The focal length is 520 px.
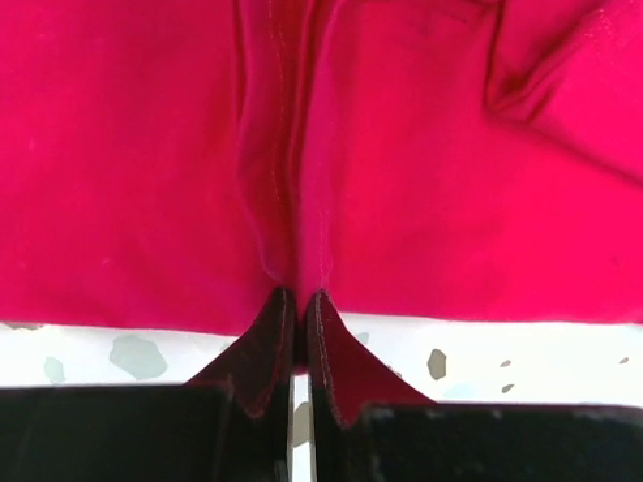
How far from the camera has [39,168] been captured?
153 mm

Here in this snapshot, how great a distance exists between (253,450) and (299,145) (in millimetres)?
122

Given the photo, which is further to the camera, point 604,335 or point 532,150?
point 604,335

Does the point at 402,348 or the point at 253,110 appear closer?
the point at 253,110

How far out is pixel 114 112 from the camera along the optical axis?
154mm

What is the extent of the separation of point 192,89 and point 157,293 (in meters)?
0.07

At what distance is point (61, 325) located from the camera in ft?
0.55

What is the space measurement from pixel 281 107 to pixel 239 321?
0.236 ft

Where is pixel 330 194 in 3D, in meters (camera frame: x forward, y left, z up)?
(0.171, -0.003, 0.015)

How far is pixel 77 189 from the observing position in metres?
0.16

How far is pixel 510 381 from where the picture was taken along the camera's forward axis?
21.8cm

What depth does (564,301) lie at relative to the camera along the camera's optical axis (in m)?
0.20

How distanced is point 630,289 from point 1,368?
0.24 metres

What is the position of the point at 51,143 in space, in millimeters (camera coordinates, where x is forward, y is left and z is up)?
(152, 82, 30)

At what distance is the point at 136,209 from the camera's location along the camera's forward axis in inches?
6.37

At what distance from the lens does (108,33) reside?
0.15 metres

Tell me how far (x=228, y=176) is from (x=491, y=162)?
90 mm

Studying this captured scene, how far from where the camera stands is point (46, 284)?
6.35 inches

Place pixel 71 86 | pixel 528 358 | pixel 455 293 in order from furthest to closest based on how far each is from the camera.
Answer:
1. pixel 528 358
2. pixel 455 293
3. pixel 71 86

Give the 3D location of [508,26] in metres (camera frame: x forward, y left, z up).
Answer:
(0.165, -0.060, 0.069)

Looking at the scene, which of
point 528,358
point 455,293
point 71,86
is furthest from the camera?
point 528,358

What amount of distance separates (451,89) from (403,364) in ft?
0.35

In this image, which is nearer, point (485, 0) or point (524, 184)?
point (485, 0)
